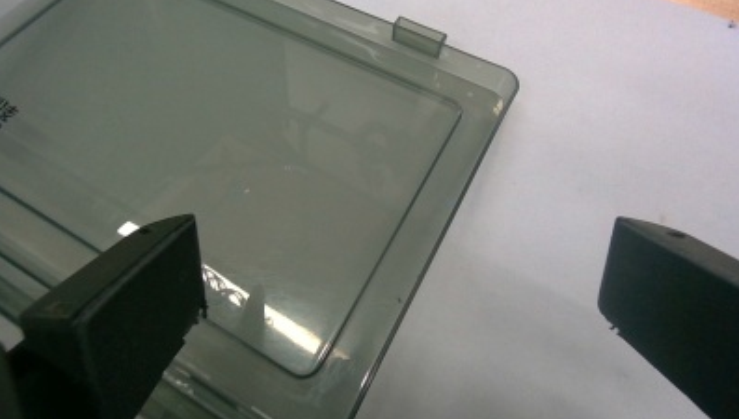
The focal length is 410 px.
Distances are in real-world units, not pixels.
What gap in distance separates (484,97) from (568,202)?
0.049m

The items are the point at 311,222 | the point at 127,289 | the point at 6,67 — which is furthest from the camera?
the point at 6,67

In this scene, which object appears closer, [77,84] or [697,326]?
[697,326]

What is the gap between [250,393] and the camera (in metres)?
0.125

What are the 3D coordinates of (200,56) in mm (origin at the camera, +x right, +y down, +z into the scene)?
(-71, -64, 166)

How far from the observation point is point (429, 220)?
0.142 m

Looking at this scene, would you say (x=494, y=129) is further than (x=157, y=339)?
Yes

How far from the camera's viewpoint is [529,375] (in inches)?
4.99

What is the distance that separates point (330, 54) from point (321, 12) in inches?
0.87

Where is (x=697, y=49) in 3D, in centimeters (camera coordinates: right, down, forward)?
(12.6, -6.2, 15.7)

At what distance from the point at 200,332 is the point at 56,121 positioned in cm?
10.6

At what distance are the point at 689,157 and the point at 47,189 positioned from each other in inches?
9.27

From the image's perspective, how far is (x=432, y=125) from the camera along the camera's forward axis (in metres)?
0.153

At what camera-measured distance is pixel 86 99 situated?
6.37 inches

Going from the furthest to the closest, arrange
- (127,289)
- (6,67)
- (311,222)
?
1. (6,67)
2. (311,222)
3. (127,289)

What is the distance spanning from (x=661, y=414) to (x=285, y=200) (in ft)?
0.449

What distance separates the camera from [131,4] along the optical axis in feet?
0.576

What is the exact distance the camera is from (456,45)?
16.3 cm

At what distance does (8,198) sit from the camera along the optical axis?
14.7cm

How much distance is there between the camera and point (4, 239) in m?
0.142

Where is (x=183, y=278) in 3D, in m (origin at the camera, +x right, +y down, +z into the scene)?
(-0.037, 0.014, 0.080)

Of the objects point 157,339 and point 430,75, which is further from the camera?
point 430,75
